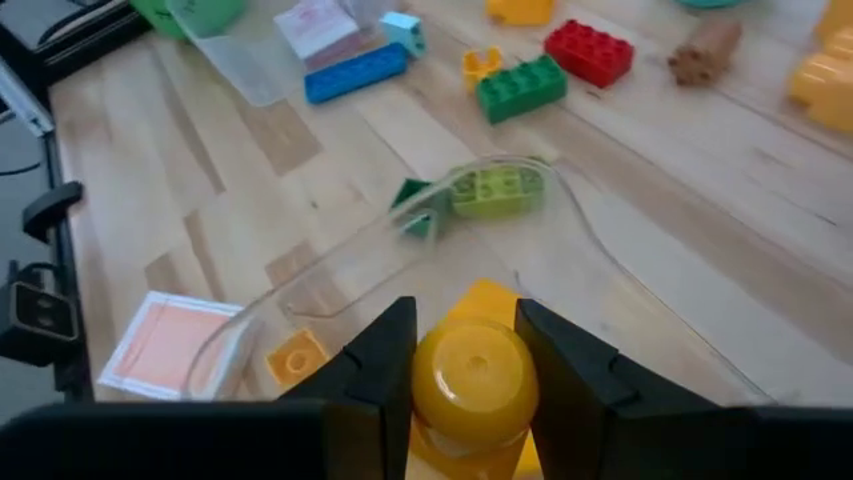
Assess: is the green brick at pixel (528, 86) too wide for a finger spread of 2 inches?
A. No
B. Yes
A. No

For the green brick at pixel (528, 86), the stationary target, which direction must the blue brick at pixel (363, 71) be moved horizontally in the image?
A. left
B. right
B. right

